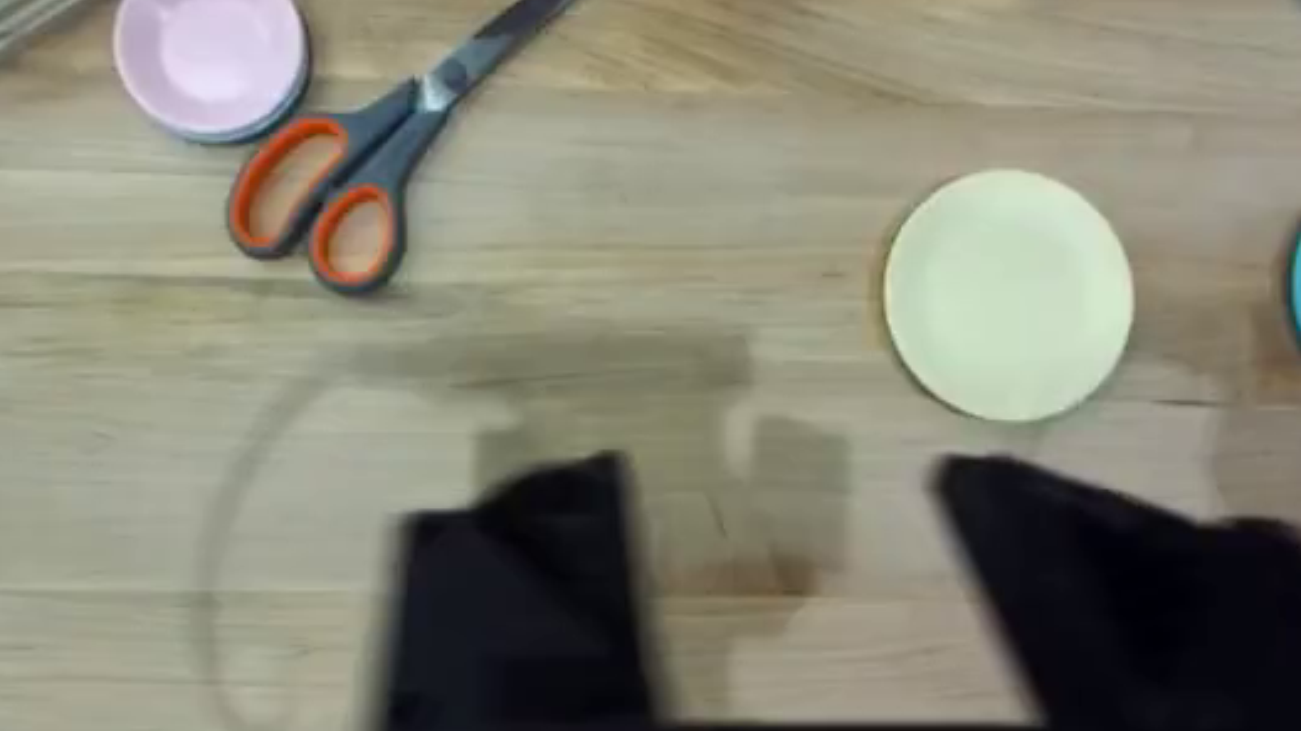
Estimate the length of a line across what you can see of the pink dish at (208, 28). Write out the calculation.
True size ≈ 8.1 cm
Opposite edges: (114, 48), (304, 48)
Size in the image = 304 - 114 = 190 px
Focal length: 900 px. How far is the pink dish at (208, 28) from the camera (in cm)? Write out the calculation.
Distance = focal length · true size / size in the image = 900 · 8.1 / 190 = 38.4 cm
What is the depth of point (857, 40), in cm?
42.0
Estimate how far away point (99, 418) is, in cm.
39.3
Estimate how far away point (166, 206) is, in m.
0.40
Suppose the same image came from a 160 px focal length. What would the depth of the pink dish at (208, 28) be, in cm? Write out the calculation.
Distance = focal length · true size / size in the image = 160 · 8.1 / 190 = 6.8 cm
